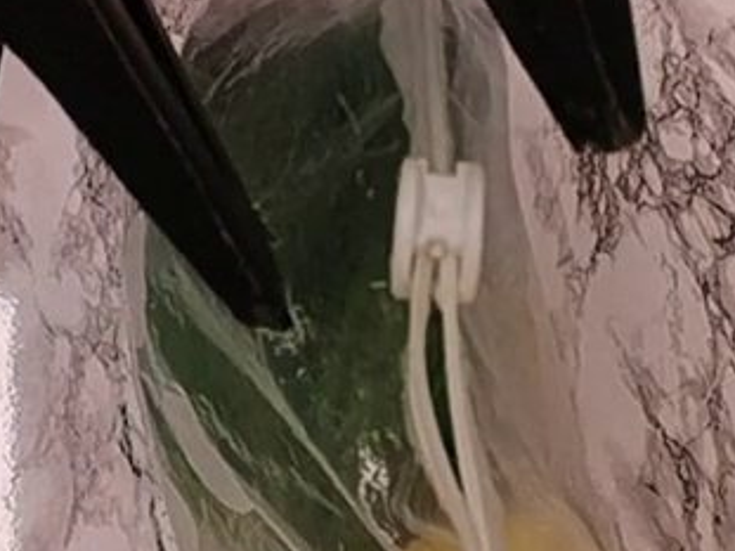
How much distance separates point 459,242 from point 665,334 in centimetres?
31.9

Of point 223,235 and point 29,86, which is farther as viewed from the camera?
point 29,86

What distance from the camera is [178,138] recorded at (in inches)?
2.93

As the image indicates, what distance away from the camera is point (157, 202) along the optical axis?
76 millimetres

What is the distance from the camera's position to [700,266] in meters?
0.394

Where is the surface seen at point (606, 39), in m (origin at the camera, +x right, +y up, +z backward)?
(0.024, 0.025, -0.079)

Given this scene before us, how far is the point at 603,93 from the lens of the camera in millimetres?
83

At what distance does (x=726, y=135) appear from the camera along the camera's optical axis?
1.435ft

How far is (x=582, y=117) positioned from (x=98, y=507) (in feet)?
0.897

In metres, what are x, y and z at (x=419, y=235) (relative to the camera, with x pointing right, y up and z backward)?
(0.005, 0.004, -0.084)

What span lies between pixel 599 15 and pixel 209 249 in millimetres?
46

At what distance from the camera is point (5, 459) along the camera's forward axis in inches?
11.95

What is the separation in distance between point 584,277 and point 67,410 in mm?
242

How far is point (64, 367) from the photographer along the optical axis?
324 millimetres

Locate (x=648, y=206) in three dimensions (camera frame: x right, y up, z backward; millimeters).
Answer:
(146, 36, -405)

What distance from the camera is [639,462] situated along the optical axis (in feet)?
1.119

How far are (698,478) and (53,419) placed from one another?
11.08 inches

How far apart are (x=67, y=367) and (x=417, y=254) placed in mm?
277

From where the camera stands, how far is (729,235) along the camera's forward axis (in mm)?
405
